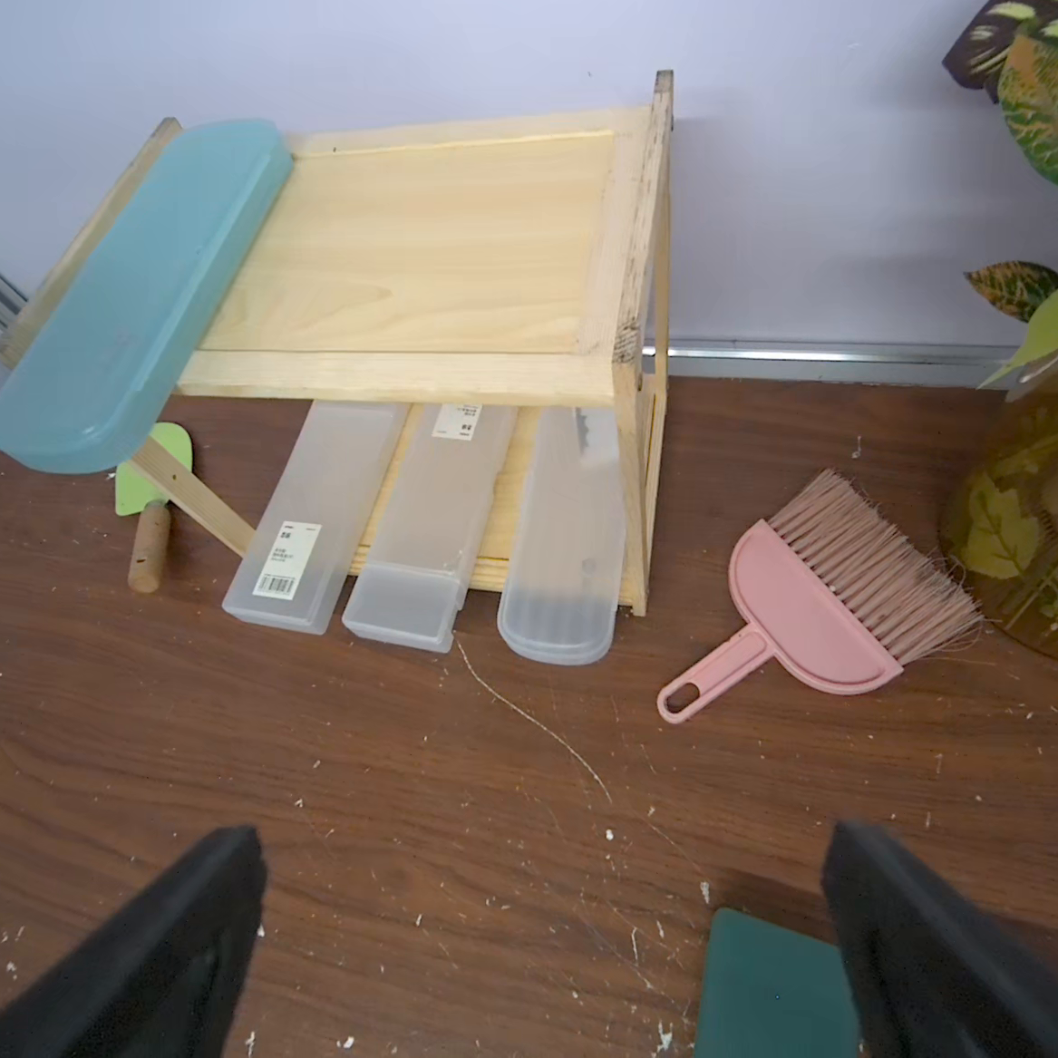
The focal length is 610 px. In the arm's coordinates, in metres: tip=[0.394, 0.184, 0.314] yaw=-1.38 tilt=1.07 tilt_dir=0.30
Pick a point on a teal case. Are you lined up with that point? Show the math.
Teal case: pixel (84, 394)
Where the gripper would land if it went straight down: (623, 933)
Gap right in the image ≈ -0.219 m
Gap up in the image ≈ 0.188 m
Image right, in the arm's axes = (cos(yaw), sin(yaw)) = (cos(-1.38), sin(-1.38)) = (0.190, -0.982)
Image up, in the arm's axes = (-sin(yaw), cos(yaw)) = (0.982, 0.190)
Move = gap right × image right + gap up × image up = -0.219 × (0.190, -0.982) + 0.188 × (0.982, 0.190) = (0.143, 0.251) m
New position = tip + move = (0.394, 0.184) + (0.143, 0.251) = (0.537, 0.435) m
Length of the move = √(0.143² + 0.251²) = 0.289 m
Lined up (within 0.02 m)? 0.289 ≥ 0.02, so no
